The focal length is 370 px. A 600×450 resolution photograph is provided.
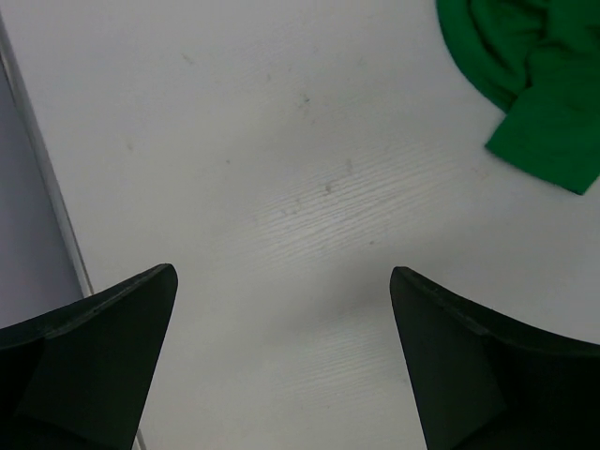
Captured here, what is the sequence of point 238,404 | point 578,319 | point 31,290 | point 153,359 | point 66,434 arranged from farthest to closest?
point 31,290
point 238,404
point 578,319
point 153,359
point 66,434

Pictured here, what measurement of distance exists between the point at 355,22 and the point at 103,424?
35.2 centimetres

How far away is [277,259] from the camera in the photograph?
13.62 inches

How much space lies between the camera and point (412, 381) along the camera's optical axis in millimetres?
123

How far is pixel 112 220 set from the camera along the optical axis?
15.26 inches

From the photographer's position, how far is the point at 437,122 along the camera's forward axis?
12.38 inches

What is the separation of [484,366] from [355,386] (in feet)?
0.903

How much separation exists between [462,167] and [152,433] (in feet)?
1.308

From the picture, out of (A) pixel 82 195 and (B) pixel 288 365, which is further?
(A) pixel 82 195

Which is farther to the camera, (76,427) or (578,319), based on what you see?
(578,319)

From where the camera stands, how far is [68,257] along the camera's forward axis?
0.439m

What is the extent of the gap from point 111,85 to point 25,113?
0.130m

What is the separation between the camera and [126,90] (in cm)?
38.4

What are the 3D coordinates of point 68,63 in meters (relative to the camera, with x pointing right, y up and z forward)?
(-0.252, 0.186, 0.401)

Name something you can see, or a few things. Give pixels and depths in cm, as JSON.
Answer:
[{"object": "green t-shirt", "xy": [539, 94], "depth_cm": 28.8}]

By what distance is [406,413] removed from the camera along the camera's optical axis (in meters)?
0.320

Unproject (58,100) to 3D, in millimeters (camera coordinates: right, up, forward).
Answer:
(-265, 145, 404)

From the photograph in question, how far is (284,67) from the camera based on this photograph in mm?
345
